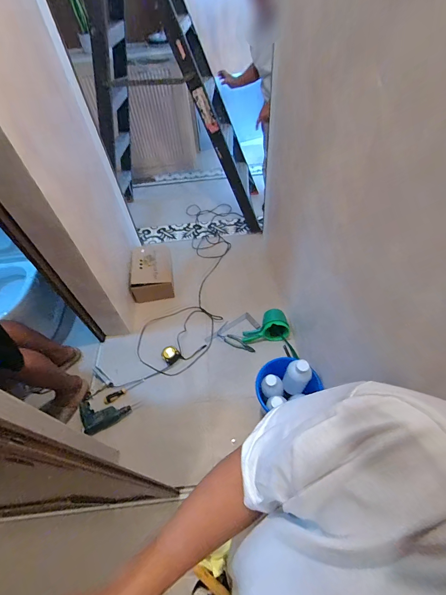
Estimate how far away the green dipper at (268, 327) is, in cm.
152.8
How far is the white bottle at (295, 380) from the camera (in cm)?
112.8
